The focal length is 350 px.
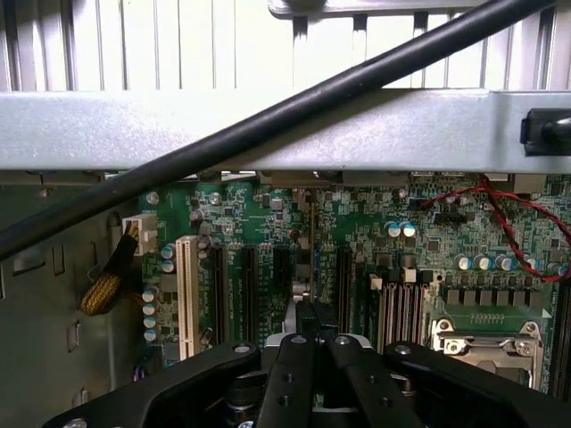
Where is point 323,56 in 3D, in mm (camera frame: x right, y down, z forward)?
(25, -106, 230)

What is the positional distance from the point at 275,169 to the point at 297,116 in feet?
0.043

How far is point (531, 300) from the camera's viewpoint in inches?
8.61

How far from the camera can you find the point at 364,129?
0.233ft

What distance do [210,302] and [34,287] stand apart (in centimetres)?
10.6

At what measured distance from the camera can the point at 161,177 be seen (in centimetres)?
7.4

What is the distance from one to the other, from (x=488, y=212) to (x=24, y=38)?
327 mm

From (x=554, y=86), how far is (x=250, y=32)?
0.201 metres

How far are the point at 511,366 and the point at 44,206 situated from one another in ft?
0.937

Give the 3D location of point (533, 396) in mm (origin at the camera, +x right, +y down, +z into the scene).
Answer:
(57, 41, 80)

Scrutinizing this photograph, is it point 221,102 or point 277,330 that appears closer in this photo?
point 221,102

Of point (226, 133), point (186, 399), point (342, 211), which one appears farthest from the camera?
point (342, 211)

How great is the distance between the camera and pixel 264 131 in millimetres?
67

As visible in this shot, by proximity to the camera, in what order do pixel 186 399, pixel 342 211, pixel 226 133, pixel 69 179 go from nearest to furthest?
pixel 226 133, pixel 186 399, pixel 69 179, pixel 342 211

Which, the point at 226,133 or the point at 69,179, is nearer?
the point at 226,133

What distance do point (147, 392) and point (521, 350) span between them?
238 mm

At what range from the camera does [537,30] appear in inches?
8.77

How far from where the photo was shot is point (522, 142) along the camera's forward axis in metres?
0.072

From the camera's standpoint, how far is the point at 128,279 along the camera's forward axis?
22.9 cm

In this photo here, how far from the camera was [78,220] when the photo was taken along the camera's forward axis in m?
0.086

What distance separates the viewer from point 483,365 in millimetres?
230

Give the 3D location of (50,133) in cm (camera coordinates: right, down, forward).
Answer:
(-5.0, -1.8, 7.4)
